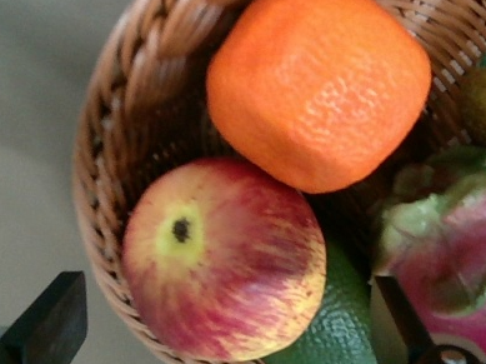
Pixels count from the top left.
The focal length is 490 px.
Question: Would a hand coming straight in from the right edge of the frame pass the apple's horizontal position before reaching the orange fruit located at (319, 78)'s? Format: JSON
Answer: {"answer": "no"}

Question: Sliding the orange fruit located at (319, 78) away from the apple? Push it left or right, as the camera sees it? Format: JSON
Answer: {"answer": "right"}

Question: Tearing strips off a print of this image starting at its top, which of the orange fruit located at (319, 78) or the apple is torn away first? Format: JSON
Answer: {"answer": "the orange fruit"}

